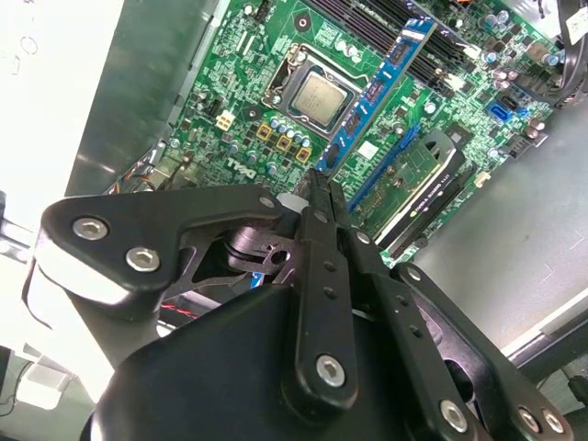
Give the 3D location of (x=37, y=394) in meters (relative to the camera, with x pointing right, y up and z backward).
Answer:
(-0.192, -0.133, -0.271)

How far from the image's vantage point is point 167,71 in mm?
227

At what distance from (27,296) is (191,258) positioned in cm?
3.7

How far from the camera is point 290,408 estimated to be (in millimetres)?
63

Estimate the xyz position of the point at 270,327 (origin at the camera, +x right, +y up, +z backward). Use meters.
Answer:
(-0.005, -0.023, -0.077)

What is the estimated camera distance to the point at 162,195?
3.72 inches

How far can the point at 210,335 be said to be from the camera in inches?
2.72

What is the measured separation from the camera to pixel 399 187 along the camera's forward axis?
256 mm

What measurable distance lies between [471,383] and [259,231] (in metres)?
0.073

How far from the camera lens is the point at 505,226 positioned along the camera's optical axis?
10.50 inches

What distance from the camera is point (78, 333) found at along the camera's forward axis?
0.071 meters

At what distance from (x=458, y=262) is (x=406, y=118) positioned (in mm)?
123

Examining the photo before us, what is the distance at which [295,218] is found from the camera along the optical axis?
0.431 ft

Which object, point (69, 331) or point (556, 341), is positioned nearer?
point (69, 331)

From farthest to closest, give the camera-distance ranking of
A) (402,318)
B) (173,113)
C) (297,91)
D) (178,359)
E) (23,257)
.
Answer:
(173,113), (297,91), (23,257), (402,318), (178,359)

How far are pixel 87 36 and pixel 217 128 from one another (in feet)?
0.530

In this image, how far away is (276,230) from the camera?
120 mm

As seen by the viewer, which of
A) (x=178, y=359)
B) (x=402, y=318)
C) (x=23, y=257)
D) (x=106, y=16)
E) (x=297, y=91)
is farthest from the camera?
(x=297, y=91)

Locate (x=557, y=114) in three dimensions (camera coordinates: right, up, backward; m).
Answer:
(0.197, 0.077, -0.268)

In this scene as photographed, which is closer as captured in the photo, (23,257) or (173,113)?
(23,257)

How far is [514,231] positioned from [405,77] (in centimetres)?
13.6

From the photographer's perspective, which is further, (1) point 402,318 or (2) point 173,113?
(2) point 173,113

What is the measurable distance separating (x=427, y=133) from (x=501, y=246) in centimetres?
9.8
